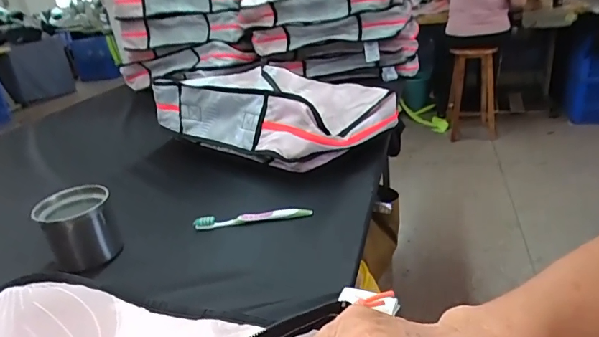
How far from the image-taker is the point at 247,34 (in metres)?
1.44

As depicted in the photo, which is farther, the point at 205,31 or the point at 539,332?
the point at 205,31

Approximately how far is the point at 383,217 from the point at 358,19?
0.63 m

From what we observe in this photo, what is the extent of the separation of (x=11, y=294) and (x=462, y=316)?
44.4 centimetres

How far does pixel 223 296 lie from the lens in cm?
51.8

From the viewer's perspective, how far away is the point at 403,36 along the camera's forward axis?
1.36 metres

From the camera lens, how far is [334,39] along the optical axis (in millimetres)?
1406

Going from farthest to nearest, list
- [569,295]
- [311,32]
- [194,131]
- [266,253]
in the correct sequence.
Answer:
[311,32]
[194,131]
[266,253]
[569,295]

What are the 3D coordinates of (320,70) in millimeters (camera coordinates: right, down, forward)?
(73, -339, 1465)

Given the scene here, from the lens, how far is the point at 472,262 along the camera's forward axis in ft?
5.52

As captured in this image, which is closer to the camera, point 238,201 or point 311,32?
point 238,201

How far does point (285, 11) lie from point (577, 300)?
1294 millimetres

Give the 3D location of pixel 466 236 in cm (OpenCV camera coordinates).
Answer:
(70.9, 28.8, 180.0)

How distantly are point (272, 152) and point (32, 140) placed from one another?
2.877 feet

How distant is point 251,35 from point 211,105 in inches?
24.75

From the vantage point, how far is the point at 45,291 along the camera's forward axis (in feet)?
1.43

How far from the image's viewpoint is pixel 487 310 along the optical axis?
0.26 m

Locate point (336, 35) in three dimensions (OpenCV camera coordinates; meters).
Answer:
(0.122, -0.440, 1.400)

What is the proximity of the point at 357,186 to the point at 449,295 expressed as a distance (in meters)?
1.04

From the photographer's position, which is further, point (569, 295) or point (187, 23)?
point (187, 23)

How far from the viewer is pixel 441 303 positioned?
1520 mm

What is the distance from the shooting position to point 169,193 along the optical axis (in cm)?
86.1

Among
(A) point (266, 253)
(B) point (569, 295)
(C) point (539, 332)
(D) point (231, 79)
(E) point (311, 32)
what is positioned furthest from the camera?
(E) point (311, 32)
